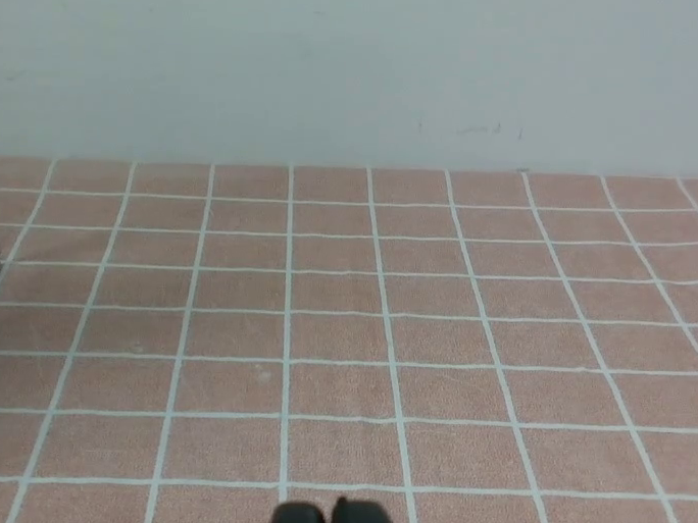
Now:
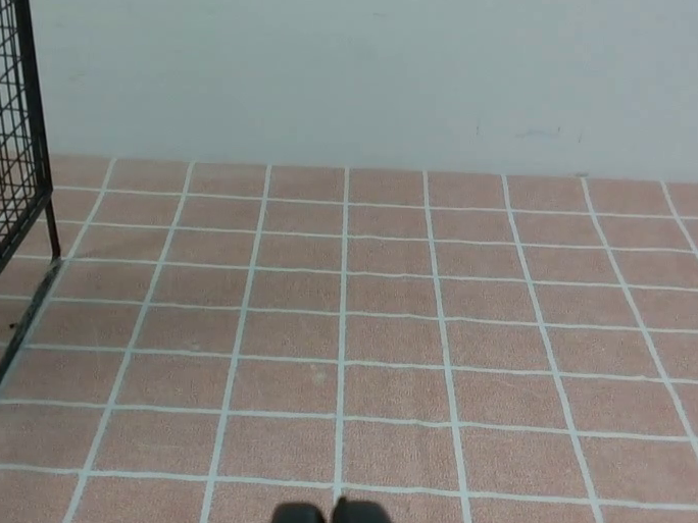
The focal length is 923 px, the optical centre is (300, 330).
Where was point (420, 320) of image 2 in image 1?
[365, 317]
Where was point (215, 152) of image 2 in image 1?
[158, 152]
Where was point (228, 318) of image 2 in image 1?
[172, 319]
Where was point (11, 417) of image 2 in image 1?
out of view
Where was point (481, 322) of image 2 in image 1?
[424, 318]
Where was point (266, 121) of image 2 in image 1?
[209, 120]
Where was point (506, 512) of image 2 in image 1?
[450, 506]
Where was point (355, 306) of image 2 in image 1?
[300, 304]
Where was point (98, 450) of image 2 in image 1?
[39, 456]
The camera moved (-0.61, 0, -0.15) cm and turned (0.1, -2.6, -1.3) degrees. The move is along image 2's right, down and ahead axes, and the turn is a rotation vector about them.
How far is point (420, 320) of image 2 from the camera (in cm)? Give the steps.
Same point in image 1: (365, 317)
Lens distortion: small
With the camera's turn undone = (365, 317) rotated by (-0.1, 2.6, 1.3) degrees = (408, 321)
Disparity in x = 408 - 420 = -12 px
Pixels from centre = 408 - 300 = 108 px
Depth = (focal length × move right - pixels from centre × move ahead) / disparity = (923 × (-0.61) - 108 × (-0.15)) / (-12) = (-563.03 - (-16.2)) / (-12) = -546.83 / (-12) = 45.6 cm
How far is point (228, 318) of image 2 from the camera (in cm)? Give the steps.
Same point in image 1: (172, 319)
Lens distortion: small
With the camera's turn undone = (172, 319) rotated by (-0.1, 2.6, 1.3) degrees = (215, 318)
Disparity in x = 215 - 228 = -13 px
Pixels from centre = 215 - 300 = -85 px
Depth = (focal length × move right - pixels from centre × move ahead) / disparity = (923 × (-0.61) - (-85) × (-0.15)) / (-13) = (-563.03 - 12.75) / (-13) = -575.78 / (-13) = 44.3 cm
